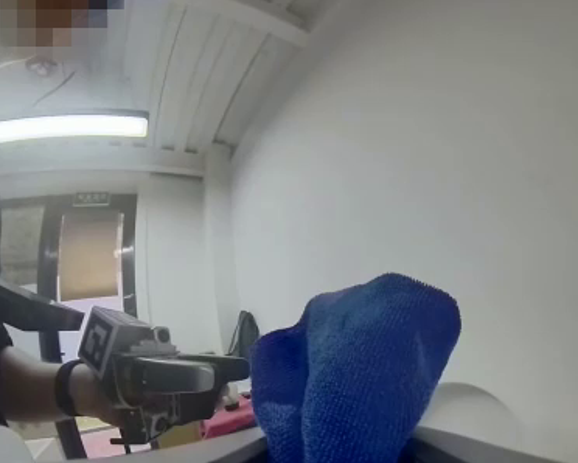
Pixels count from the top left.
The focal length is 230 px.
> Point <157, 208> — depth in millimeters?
1937
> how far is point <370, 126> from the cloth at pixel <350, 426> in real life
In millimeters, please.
772
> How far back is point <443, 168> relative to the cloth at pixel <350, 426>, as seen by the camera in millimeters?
406
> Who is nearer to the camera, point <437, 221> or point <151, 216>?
point <437, 221>
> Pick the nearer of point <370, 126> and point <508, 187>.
point <508, 187>
